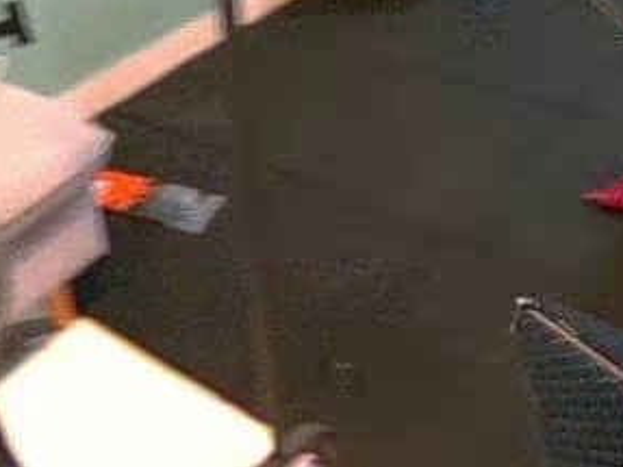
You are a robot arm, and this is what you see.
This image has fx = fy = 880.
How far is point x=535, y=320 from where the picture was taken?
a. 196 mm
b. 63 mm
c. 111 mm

c.

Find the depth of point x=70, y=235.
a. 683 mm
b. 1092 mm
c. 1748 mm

b.

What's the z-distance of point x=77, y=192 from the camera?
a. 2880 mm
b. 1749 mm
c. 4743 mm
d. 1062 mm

d.

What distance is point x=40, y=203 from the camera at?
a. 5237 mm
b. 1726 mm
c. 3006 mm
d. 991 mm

d.

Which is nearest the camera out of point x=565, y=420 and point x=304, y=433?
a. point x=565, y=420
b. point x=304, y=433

a.

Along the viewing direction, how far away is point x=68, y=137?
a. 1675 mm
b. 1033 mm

b.

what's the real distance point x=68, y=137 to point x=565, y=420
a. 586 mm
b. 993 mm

b.

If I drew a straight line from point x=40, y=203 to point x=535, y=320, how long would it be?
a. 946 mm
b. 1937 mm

a.

